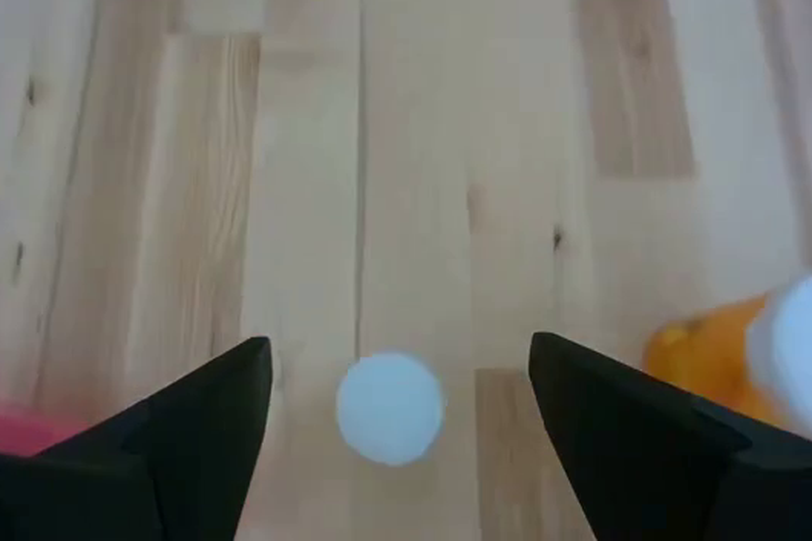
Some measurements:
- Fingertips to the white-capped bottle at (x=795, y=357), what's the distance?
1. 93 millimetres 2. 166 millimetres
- 1
